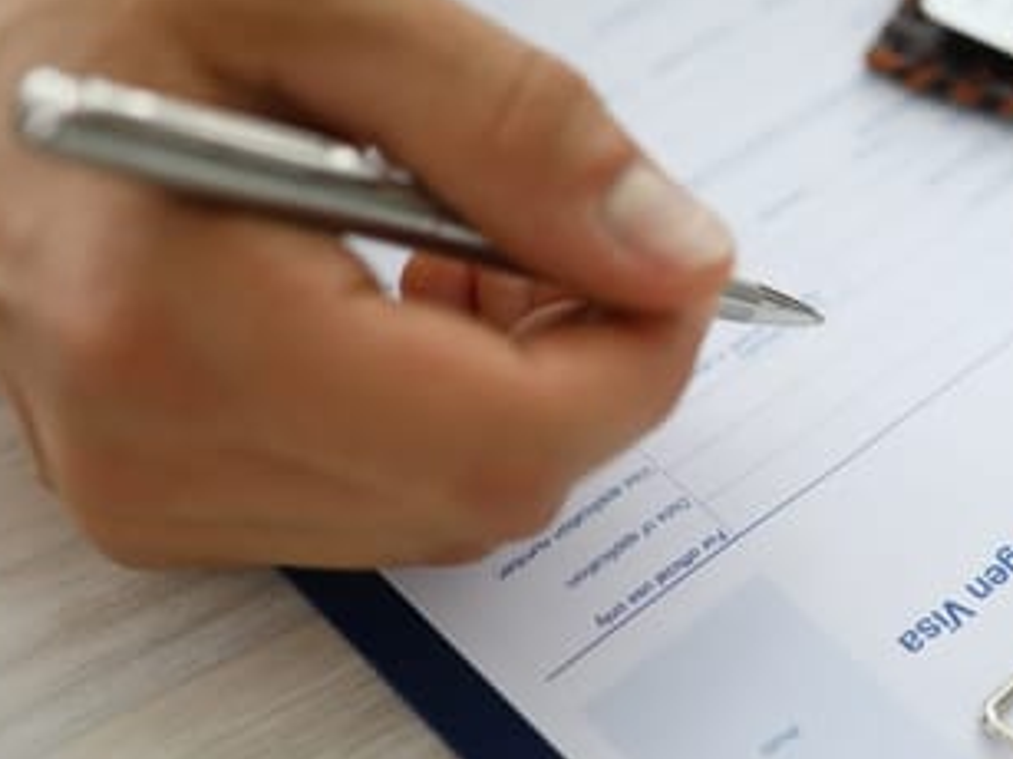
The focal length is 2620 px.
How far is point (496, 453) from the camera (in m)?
0.45
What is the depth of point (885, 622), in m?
0.50
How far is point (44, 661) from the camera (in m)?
0.49
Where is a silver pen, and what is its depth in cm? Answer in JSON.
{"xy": [282, 176], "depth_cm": 41.6}
